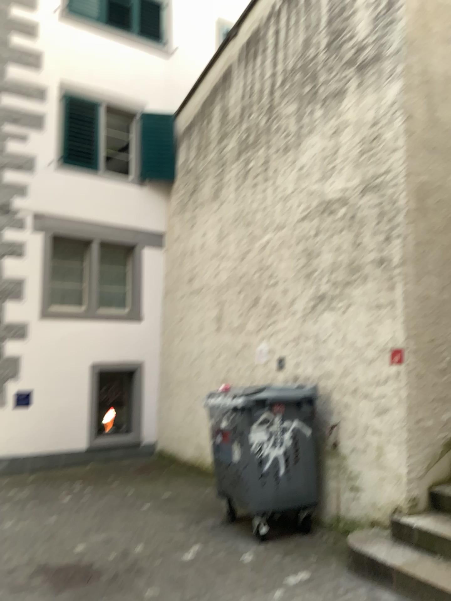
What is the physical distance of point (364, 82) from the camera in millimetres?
4703

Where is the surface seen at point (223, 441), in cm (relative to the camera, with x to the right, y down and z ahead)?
(-3, 138, 488)

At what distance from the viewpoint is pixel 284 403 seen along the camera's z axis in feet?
14.9

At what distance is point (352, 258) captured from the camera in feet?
15.0

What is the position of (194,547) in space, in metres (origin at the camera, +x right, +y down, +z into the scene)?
(-0.27, 2.12, 4.30)

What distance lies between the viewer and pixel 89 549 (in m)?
4.45

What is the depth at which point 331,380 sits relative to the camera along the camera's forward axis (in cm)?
473

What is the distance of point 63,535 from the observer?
15.9 ft

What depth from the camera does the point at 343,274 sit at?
4.68 meters

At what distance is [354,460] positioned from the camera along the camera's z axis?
4316 millimetres

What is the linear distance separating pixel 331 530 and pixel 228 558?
0.96 metres

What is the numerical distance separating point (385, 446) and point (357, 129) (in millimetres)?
2863

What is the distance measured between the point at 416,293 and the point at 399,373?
651 mm

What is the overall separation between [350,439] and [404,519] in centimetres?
81

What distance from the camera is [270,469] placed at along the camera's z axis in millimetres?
4414

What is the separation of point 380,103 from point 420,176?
815 mm

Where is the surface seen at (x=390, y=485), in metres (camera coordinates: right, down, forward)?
(1.28, 1.47, 3.96)
